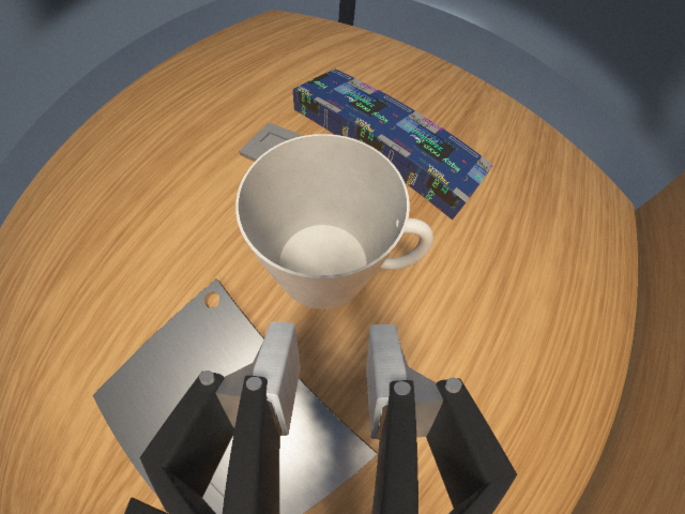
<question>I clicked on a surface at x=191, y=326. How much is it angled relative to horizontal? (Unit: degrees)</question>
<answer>0°</answer>
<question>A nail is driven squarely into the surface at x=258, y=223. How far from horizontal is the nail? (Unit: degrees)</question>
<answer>4°</answer>
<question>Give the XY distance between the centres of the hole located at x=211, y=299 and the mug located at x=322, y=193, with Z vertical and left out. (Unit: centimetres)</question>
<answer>10.8 cm</answer>
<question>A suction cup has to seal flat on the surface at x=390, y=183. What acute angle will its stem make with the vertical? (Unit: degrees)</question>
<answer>88°</answer>
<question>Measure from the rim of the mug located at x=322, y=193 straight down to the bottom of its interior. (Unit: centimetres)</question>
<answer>11.0 cm</answer>
